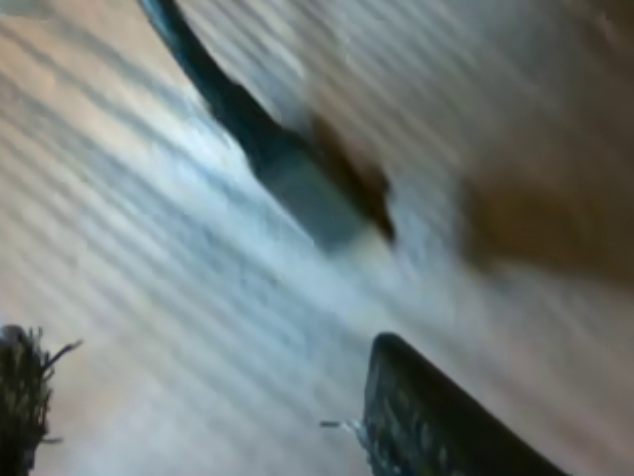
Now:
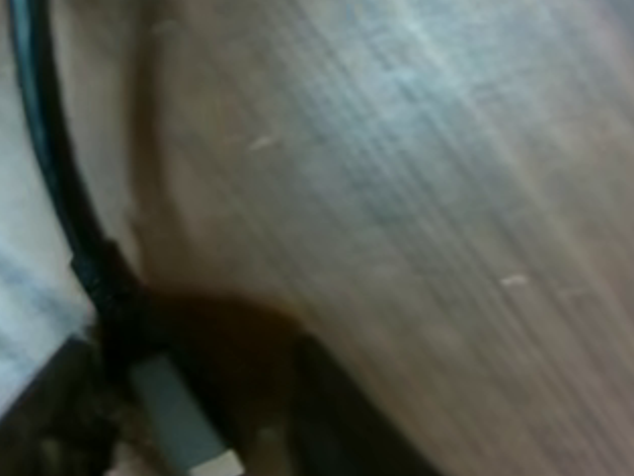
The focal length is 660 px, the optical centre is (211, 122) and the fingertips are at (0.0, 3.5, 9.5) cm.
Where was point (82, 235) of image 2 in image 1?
[209, 79]
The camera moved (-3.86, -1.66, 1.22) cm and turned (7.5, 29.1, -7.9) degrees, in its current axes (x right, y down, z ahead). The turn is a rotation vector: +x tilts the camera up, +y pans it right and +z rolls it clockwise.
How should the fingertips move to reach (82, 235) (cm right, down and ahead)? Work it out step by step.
Match in image 1: (209, 79)
Lens distortion: small
Corrected for the turn = (209, 79) rotated by (-7.5, -29.1, 7.9) degrees = (-157, 142)
Parallax in x = -157 - 82 = -239 px
Pixels from centre = -157 - 211 = -368 px
Depth = (focal length * move right - pixels from centre * move ahead) / parallax = (660 * (-3.86) - (-368) * 1.22) / (-239) = (-2547.6 - (-448.96)) / (-239) = -2098.64 / (-239) = 8.8 cm
Right of the camera = (x - centre x) * depth / focal length = (82 - 211) * 8.8 / 660 = -1.7 cm
Down from the camera = (y - centre y) * depth / focal length = (235 - 122) * 8.8 / 660 = 1.5 cm
From the fingertips = (right, down, depth) - fingertips = (-1.7, 1.5, 8.8) - (0.0, 3.5, 9.5) = (-1.7, -2.0, -0.7) cm
Between the fingers? no
